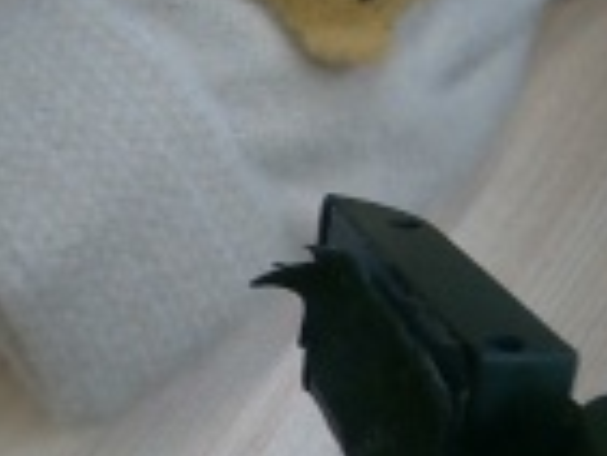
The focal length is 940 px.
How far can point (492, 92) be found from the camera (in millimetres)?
208

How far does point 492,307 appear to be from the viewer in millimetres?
91

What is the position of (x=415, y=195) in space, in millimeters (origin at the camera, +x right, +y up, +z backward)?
(21, 6, -197)

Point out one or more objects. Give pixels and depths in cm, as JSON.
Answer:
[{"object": "cuff", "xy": [114, 238], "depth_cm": 15.2}]

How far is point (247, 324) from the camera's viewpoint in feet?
0.649

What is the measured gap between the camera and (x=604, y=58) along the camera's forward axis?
0.259m

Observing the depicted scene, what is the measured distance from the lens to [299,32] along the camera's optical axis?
0.165 m

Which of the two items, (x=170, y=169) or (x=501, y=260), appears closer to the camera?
(x=170, y=169)

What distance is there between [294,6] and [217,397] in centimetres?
7.8

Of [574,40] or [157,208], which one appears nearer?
[157,208]

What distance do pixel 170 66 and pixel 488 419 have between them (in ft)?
0.321

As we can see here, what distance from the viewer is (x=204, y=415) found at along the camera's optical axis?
188mm

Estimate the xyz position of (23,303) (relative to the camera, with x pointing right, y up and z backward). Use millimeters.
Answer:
(-45, -12, -146)

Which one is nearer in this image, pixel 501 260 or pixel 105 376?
pixel 105 376

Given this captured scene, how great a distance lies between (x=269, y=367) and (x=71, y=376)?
0.054 meters

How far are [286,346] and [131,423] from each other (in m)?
0.038

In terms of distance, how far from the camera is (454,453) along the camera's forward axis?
0.265 feet

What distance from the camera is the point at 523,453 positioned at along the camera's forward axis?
8.2 cm
